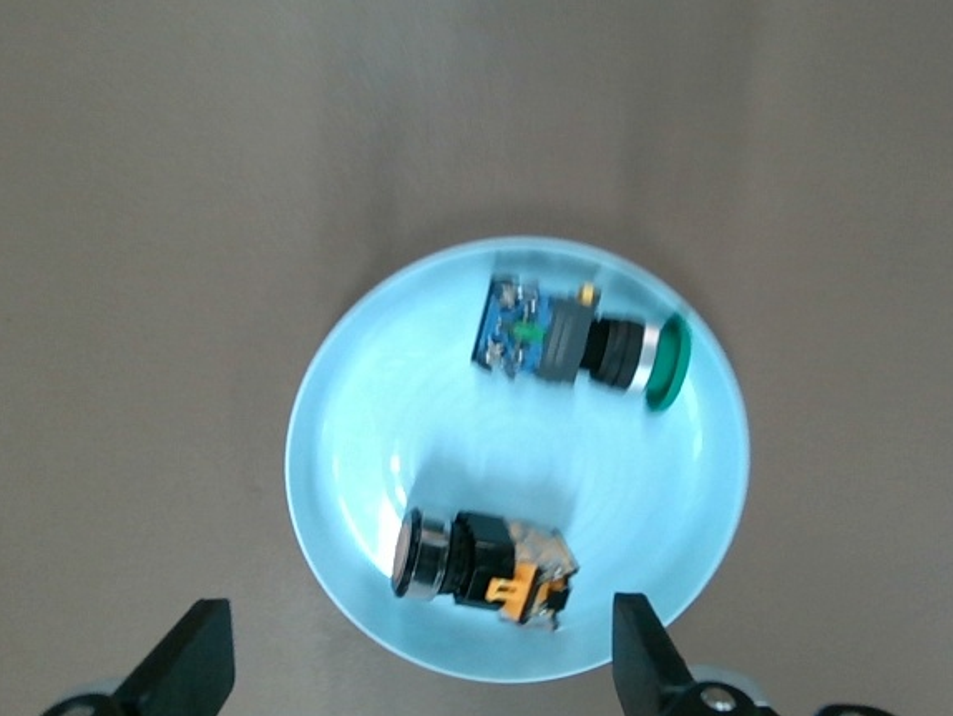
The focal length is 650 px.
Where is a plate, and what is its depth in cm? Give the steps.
Pixel: (412, 442)
Opposite edges: (319, 583), (712, 334)
Apparent size = √((712 - 319)² + (583 - 334)²) = 465 px
True size ≈ 18.4 cm
Depth = focal length × true size / apparent size = 650 × 18.4 / 465 = 25.7 cm
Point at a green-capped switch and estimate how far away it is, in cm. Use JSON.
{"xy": [581, 343], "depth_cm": 23.5}
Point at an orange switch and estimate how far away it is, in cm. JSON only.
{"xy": [483, 565], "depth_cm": 24.3}
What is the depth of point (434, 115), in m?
0.248
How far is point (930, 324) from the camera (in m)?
0.267
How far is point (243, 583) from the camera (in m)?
0.282
